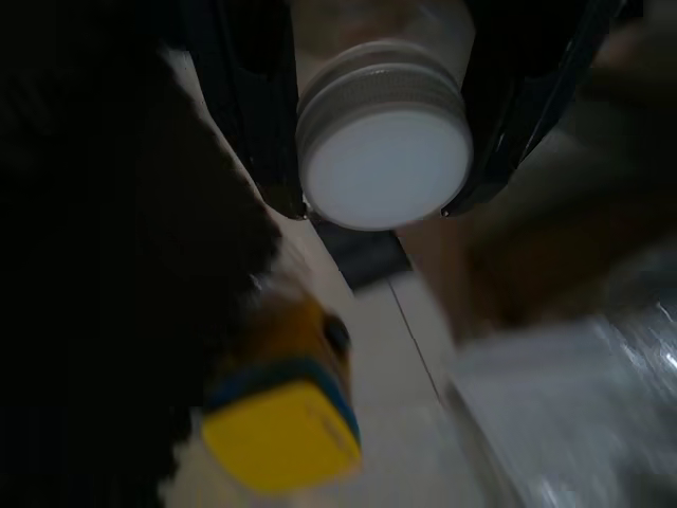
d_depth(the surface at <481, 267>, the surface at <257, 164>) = 0.768 m
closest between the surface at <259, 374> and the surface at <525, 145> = The surface at <525, 145>
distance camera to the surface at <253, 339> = 0.810 m
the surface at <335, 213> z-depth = 0.087 m
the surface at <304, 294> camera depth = 0.859 m
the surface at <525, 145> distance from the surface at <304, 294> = 0.795 m
